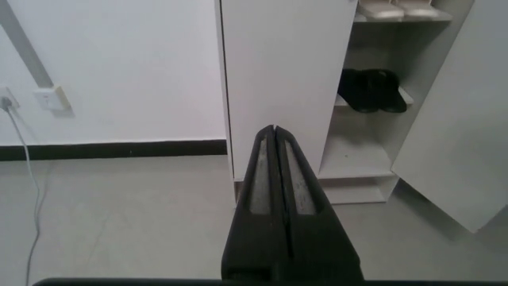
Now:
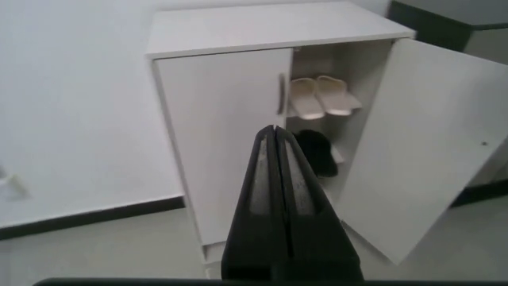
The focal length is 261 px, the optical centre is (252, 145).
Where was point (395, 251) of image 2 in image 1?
[475, 212]
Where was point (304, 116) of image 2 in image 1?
[378, 15]
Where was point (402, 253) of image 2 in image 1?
[485, 214]
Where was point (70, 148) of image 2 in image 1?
[115, 61]
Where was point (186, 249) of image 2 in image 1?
[218, 192]
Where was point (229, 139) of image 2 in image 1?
[287, 22]
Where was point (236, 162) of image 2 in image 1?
[290, 61]
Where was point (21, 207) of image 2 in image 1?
[65, 125]
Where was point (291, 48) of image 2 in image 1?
out of view
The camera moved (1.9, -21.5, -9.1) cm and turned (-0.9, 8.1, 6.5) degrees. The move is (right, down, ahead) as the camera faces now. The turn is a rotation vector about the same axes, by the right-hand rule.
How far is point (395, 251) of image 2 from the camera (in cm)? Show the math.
Match in image 1: (475, 212)
Lens distortion: small
Corrected for the turn = (475, 212) rotated by (0.9, -8.1, -6.5) degrees = (422, 180)
Shift in y = 180 − 251 = -71 px
Pixels from centre = 180 − 145 = 35 px
Depth = (focal length × move down − pixels from centre × move ahead) / shift = (261 × (-21.5) − 35 × (-9.1)) / (-71) = (-5611.5 − (-318.5)) / (-71) = -5293 / (-71) = 74.5 cm
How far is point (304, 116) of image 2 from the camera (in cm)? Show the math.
Match in image 1: (378, 15)
Lens distortion: small
Corrected for the turn = (378, 15) rotated by (0.9, -8.1, -6.5) degrees = (321, 6)
Shift in y = 6 − 116 = -110 px
Pixels from centre = 6 − 145 = -139 px
Depth = (focal length × move down − pixels from centre × move ahead) / shift = (261 × (-21.5) − (-139) × (-9.1)) / (-110) = (-5611.5 − 1264.9) / (-110) = -6876.4 / (-110) = 62.5 cm
